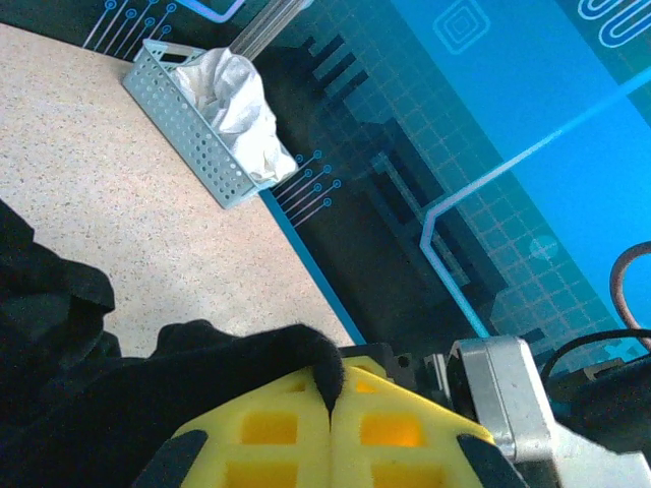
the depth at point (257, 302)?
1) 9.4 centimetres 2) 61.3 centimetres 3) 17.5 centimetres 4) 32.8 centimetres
2) 61.3 centimetres
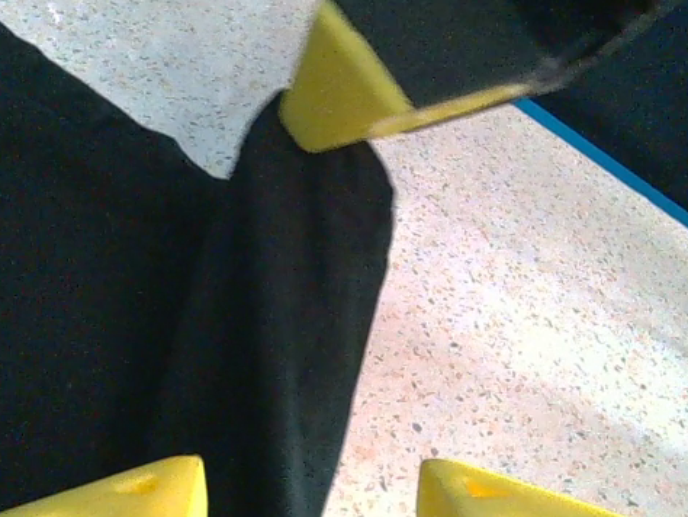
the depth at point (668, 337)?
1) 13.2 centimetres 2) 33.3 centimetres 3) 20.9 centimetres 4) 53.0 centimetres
2) 33.3 centimetres
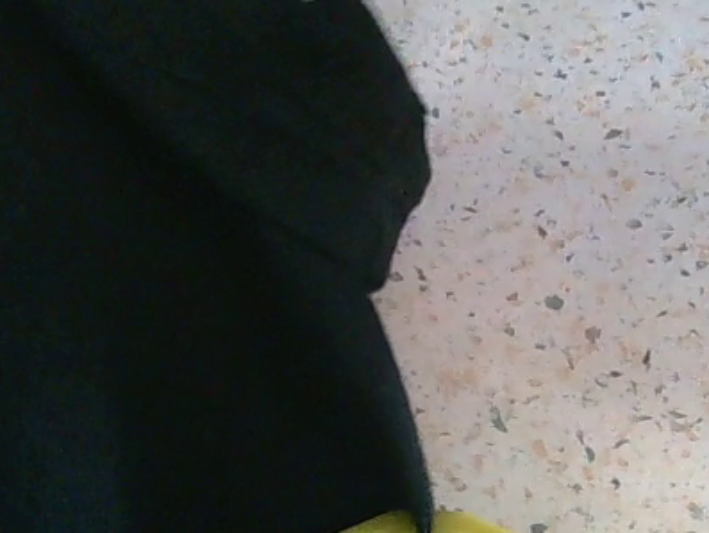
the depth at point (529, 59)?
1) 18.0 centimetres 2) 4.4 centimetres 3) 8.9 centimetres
1) 18.0 centimetres
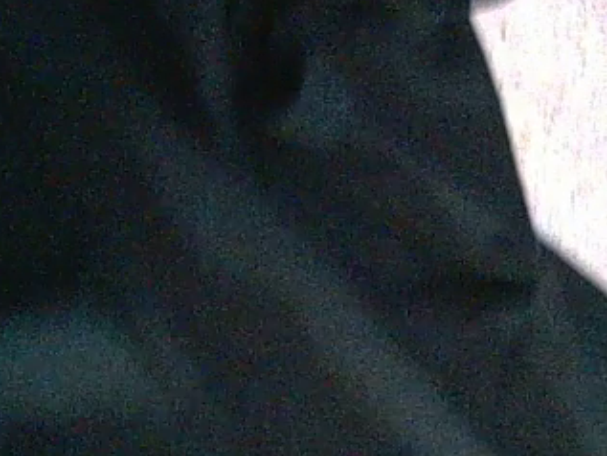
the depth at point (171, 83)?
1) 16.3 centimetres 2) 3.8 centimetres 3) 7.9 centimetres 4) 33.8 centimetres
1) 16.3 centimetres
